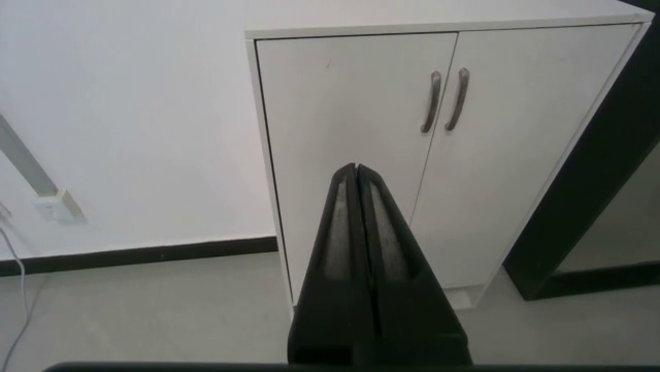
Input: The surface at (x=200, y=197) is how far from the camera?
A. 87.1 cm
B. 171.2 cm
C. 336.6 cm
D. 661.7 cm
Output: A
